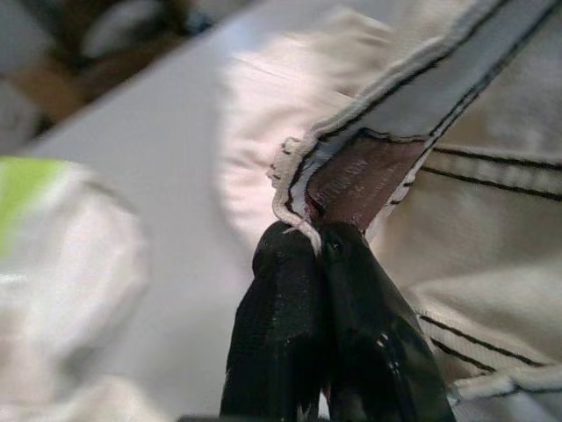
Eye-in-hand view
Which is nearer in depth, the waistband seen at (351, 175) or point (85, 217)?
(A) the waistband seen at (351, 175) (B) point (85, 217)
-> (A) the waistband seen at (351, 175)
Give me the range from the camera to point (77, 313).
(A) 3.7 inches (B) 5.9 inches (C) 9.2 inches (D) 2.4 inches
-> (C) 9.2 inches
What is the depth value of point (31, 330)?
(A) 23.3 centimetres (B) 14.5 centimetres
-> (A) 23.3 centimetres
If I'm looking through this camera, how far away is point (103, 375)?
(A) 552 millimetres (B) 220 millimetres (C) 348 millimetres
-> (B) 220 millimetres
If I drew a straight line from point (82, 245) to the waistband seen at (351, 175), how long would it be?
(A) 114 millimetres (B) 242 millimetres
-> (B) 242 millimetres
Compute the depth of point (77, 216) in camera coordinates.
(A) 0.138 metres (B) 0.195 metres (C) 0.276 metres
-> (C) 0.276 metres
